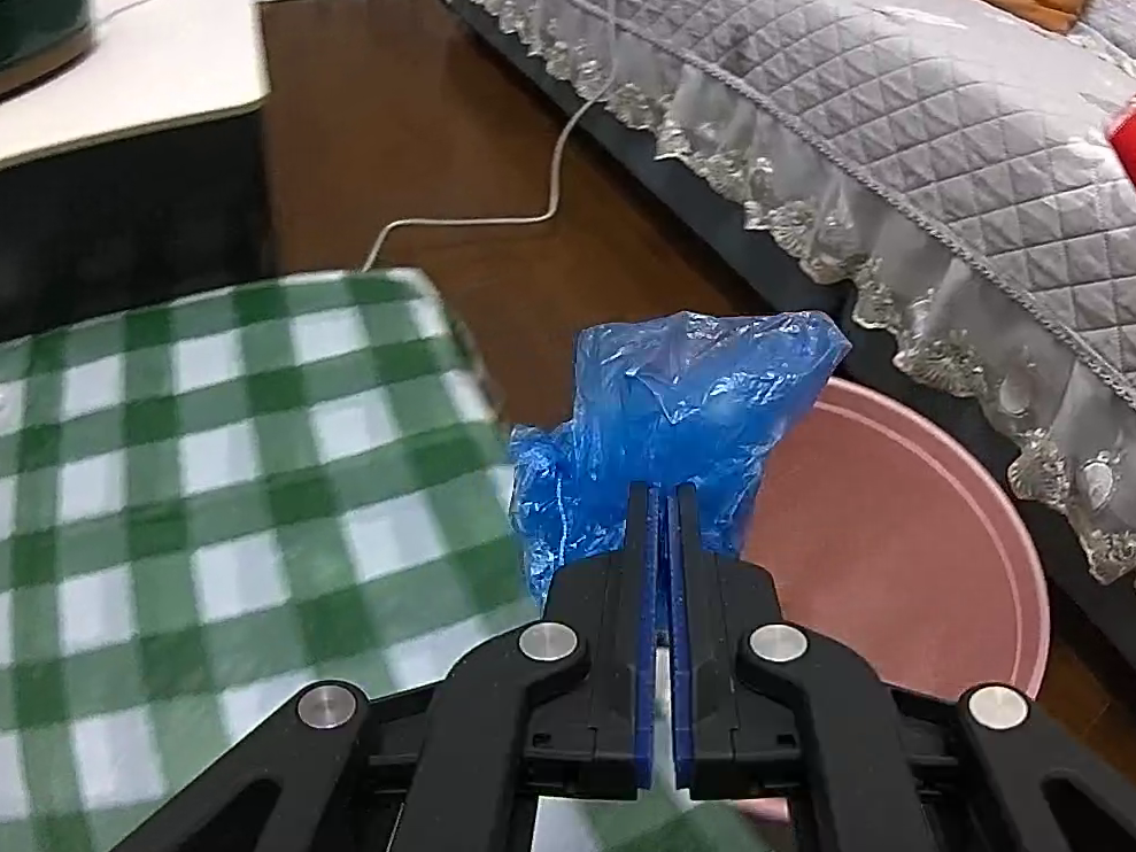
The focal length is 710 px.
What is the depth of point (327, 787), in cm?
5.2
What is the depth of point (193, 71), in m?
0.285
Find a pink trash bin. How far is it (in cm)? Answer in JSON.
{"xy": [890, 543], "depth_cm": 40.8}
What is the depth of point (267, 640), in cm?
18.8
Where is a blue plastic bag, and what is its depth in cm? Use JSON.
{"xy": [686, 399], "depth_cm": 12.2}
